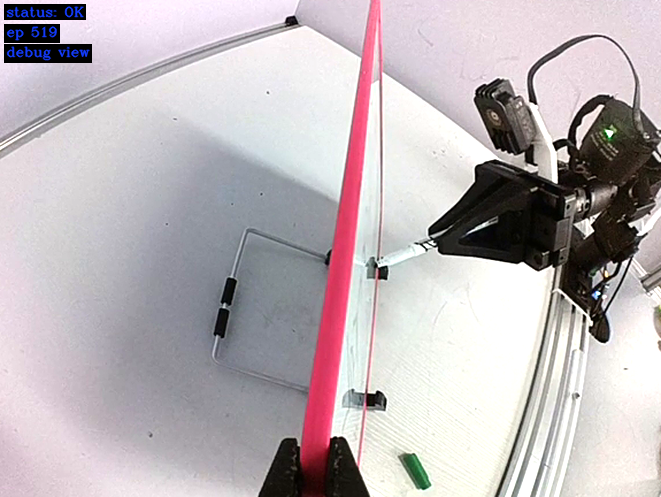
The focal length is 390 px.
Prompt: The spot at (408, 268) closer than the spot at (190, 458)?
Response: Nope

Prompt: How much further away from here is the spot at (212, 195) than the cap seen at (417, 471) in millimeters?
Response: 107mm

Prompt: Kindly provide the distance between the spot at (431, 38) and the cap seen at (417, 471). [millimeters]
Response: 762mm

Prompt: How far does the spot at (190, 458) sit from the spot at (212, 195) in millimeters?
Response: 286mm

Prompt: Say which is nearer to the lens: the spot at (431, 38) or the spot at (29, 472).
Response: The spot at (29, 472)

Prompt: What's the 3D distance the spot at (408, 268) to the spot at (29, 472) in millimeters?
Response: 463mm

